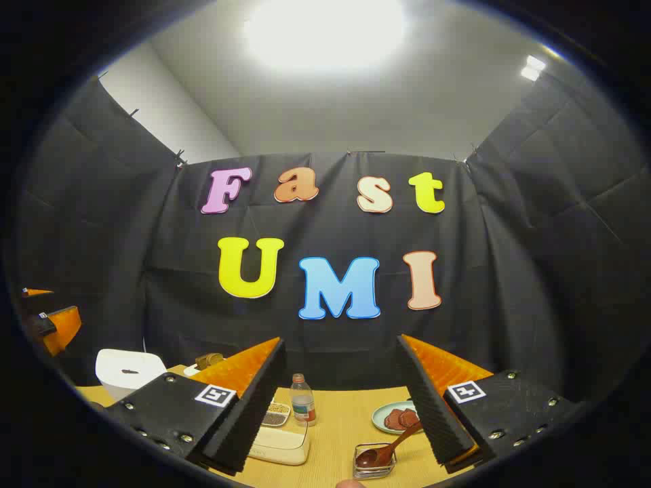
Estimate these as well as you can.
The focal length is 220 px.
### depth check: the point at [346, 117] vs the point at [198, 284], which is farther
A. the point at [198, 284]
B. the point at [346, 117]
B

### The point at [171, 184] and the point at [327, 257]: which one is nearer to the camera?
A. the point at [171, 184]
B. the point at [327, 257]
B

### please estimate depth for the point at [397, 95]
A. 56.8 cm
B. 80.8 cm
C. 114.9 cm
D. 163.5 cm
D

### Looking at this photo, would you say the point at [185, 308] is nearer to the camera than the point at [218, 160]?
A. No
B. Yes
B

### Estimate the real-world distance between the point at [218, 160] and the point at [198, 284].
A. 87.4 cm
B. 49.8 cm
A

